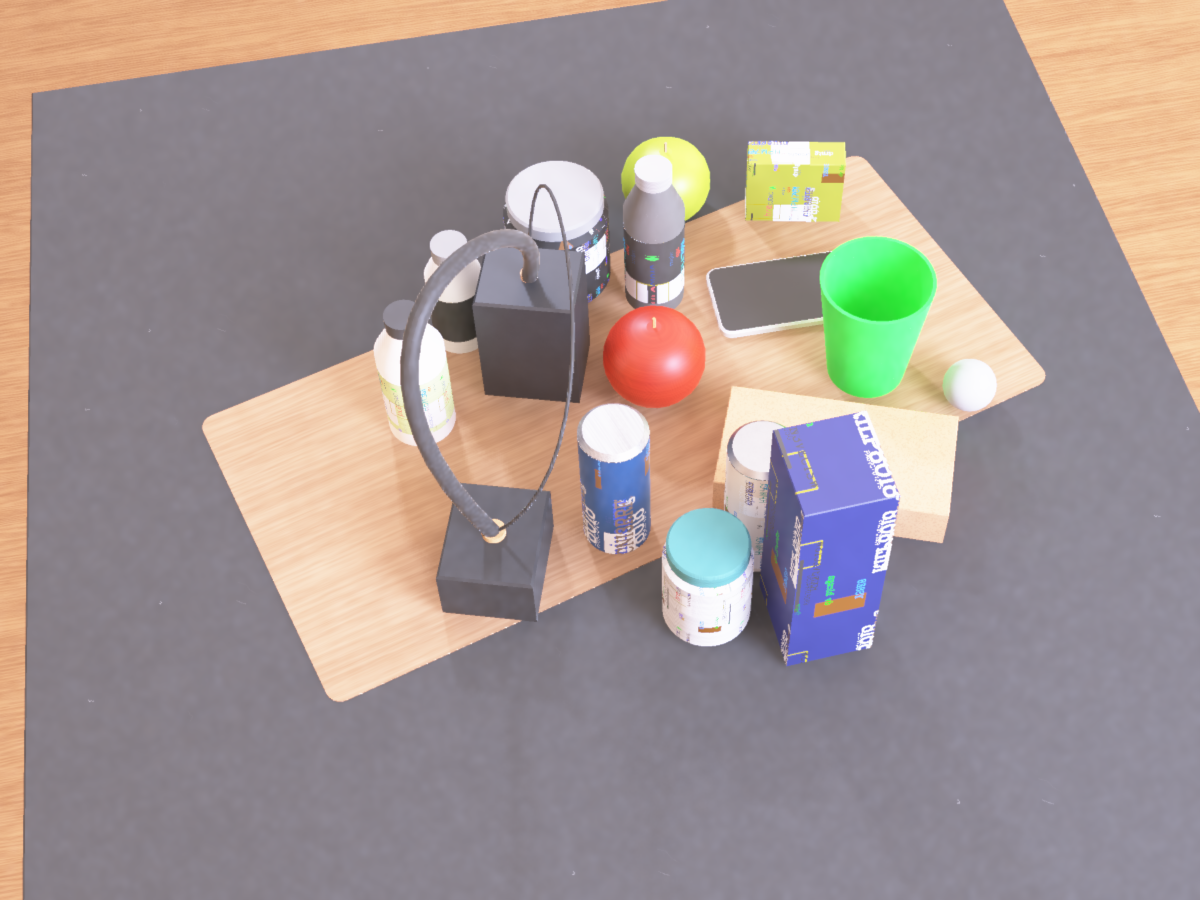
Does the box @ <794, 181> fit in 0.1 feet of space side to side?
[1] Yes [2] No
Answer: [2]
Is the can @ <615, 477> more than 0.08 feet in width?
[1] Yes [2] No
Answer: [1]
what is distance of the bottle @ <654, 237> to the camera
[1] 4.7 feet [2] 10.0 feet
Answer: [1]
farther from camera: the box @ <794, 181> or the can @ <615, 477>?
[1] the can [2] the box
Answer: [2]
